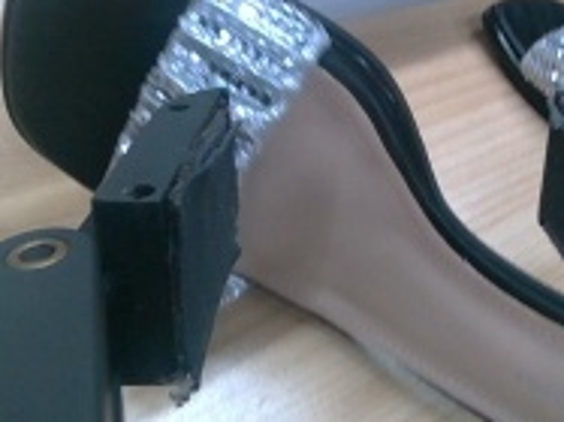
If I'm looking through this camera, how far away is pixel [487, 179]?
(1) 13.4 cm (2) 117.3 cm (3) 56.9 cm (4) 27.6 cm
4
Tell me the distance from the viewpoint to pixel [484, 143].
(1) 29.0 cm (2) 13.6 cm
1
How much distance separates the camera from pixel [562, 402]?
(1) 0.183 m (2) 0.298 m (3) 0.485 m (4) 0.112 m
1
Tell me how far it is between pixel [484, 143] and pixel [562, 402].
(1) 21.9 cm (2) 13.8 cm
2
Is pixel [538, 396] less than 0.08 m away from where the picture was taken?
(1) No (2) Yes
1
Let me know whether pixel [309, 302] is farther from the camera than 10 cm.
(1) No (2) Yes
2
